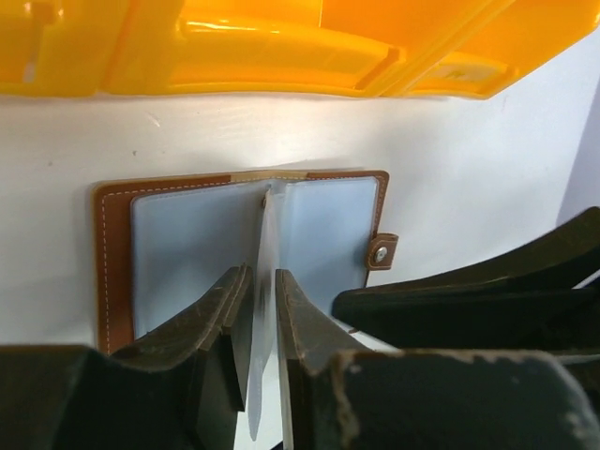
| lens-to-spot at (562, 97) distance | 47.4 cm. |
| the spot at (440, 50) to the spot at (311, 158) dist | 7.7 cm. |
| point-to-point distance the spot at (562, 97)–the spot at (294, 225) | 42.6 cm. |
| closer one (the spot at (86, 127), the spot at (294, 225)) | The spot at (86, 127). |
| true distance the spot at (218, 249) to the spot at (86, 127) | 7.3 cm. |
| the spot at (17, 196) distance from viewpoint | 12.1 cm. |
